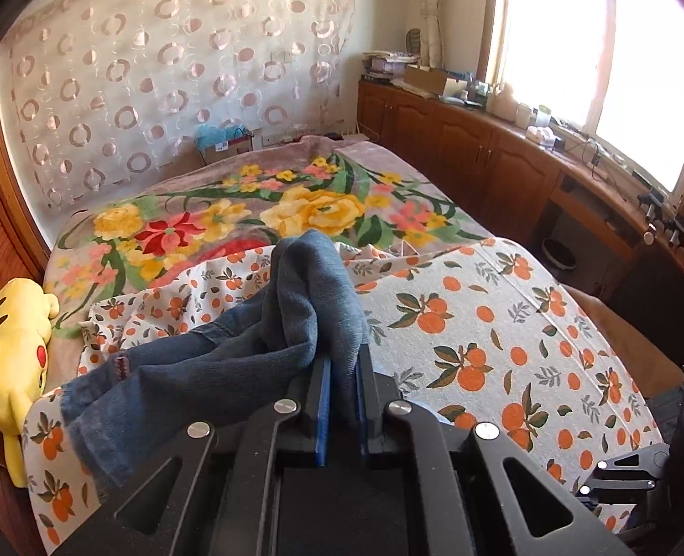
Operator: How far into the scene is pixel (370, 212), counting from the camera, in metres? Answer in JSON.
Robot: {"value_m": 0.83}
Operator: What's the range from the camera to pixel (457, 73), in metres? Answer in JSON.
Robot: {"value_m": 1.32}
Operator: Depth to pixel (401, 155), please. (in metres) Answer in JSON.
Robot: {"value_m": 1.68}
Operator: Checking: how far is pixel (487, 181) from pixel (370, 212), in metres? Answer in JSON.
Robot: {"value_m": 0.81}
